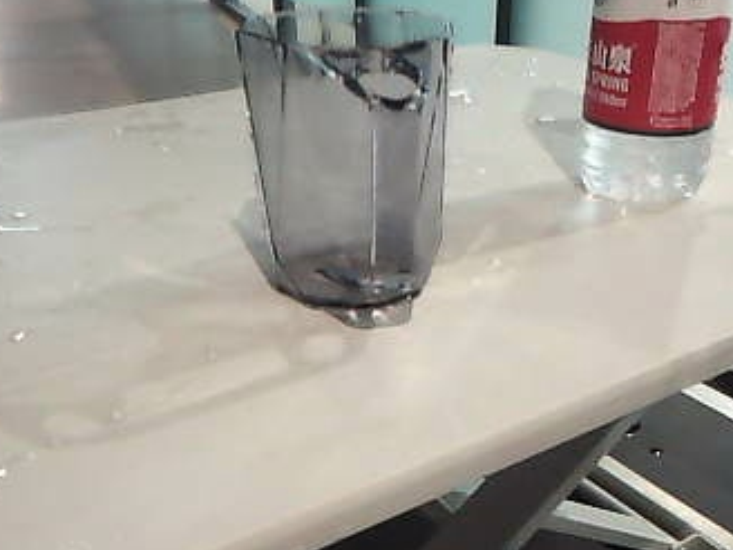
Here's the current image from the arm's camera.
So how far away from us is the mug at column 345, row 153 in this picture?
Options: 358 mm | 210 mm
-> 358 mm
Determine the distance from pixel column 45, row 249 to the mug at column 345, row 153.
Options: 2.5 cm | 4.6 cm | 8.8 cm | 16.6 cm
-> 16.6 cm
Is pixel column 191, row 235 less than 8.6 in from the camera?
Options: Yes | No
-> No
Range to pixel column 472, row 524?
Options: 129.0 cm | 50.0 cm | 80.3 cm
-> 50.0 cm
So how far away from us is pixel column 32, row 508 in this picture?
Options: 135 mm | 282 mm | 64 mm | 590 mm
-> 282 mm
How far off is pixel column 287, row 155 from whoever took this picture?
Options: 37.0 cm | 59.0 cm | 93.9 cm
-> 37.0 cm
